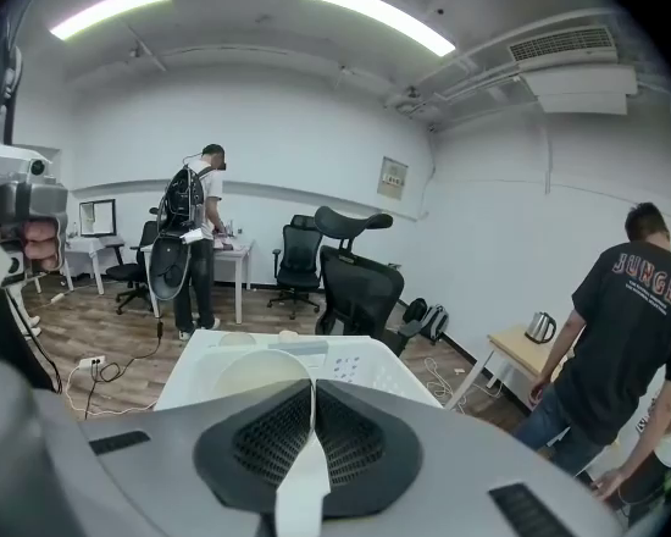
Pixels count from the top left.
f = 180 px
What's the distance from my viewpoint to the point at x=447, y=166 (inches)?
100.5 inches
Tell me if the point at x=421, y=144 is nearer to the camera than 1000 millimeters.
no
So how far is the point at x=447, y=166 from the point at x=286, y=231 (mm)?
2628 millimeters
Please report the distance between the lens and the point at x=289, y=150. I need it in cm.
217.8 centimeters
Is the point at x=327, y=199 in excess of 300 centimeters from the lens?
no
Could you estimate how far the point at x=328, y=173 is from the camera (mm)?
2424 millimeters
